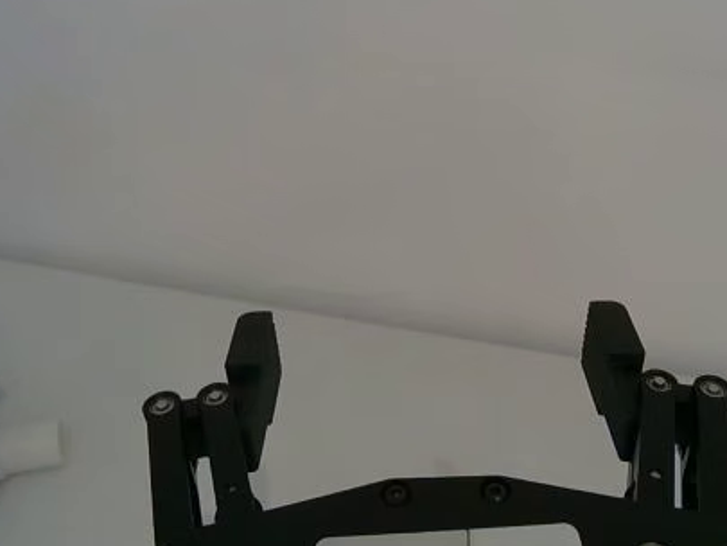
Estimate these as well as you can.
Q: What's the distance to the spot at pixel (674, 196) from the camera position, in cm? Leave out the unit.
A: 35.8
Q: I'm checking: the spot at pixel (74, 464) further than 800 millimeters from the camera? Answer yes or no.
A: No.
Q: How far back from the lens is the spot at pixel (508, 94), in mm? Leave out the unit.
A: 359
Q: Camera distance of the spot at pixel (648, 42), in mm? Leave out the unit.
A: 327
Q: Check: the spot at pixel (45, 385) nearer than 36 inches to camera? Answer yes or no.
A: Yes.
